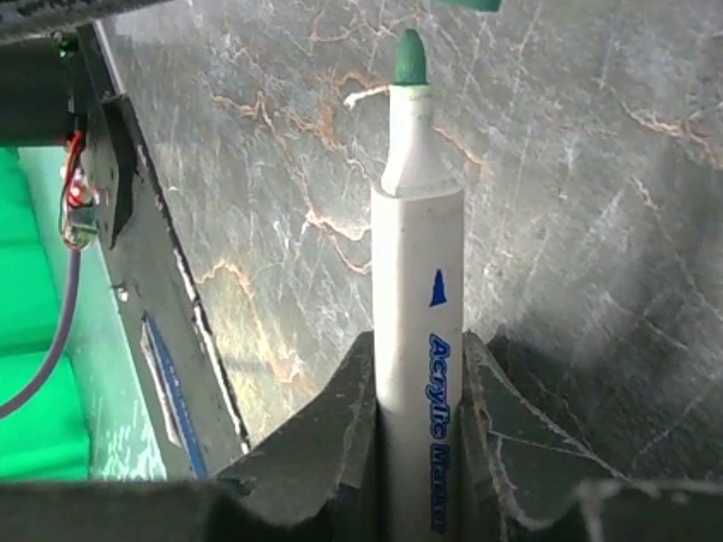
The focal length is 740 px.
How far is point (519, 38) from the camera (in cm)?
13.1
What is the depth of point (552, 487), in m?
0.075
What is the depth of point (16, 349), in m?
0.618
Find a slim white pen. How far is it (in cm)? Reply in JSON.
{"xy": [416, 216], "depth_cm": 9.6}
